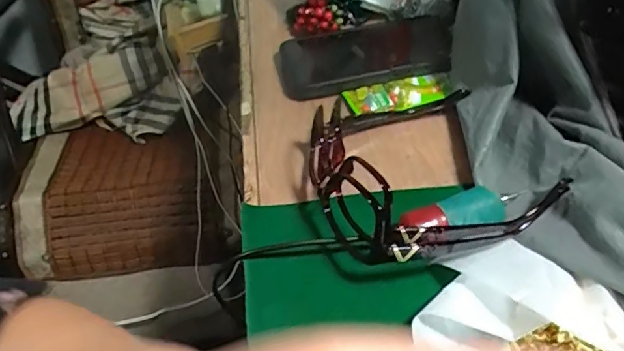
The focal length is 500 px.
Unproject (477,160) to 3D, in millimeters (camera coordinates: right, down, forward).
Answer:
(125, -11, 383)

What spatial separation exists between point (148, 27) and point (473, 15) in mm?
804

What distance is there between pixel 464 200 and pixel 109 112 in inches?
32.82

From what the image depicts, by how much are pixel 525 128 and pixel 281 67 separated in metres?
0.243

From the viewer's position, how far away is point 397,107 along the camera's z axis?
45.2cm

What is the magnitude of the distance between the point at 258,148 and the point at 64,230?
594mm

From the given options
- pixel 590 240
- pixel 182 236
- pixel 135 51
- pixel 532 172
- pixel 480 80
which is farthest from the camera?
pixel 135 51

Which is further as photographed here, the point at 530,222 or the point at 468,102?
the point at 468,102

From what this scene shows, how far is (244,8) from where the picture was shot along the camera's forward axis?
1.887 feet

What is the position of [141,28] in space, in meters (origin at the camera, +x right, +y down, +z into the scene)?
(-0.367, -0.316, 1.087)

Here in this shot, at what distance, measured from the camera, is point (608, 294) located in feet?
0.981

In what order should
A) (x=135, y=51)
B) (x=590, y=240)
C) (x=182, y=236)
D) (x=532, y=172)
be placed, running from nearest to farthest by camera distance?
1. (x=590, y=240)
2. (x=532, y=172)
3. (x=182, y=236)
4. (x=135, y=51)

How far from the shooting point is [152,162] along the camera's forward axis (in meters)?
0.950

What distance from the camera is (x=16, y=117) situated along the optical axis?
1.006 m

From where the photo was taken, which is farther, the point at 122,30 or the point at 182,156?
the point at 122,30

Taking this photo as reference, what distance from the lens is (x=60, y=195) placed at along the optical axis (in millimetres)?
875

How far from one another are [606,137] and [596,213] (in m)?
0.057

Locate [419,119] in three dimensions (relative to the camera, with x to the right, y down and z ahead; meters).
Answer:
(0.095, -0.050, 0.446)

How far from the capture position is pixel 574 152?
35.1 centimetres

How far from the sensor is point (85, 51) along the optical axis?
3.713 feet

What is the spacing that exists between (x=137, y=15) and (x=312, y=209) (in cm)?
85.2

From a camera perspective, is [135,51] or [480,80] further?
[135,51]

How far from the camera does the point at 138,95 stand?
1004 mm
